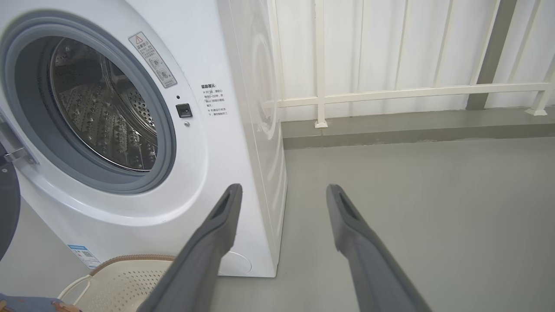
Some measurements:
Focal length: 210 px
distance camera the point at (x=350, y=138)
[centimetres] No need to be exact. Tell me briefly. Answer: The distance from the camera to the point at (x=350, y=138) is 103 cm.
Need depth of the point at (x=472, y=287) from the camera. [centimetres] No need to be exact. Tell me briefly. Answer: Seen from the camera, the point at (x=472, y=287) lies at a depth of 45 cm.
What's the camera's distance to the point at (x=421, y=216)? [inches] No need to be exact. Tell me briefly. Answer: From where the picture was taken, the point at (x=421, y=216) is about 25 in away.
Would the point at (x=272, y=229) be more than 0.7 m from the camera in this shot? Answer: no
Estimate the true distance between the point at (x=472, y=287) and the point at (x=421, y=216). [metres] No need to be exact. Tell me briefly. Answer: The straight-line distance between the point at (x=472, y=287) and the point at (x=421, y=216) is 0.22 m.
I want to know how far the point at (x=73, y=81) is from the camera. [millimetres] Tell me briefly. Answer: The camera sees the point at (x=73, y=81) at a depth of 502 mm.
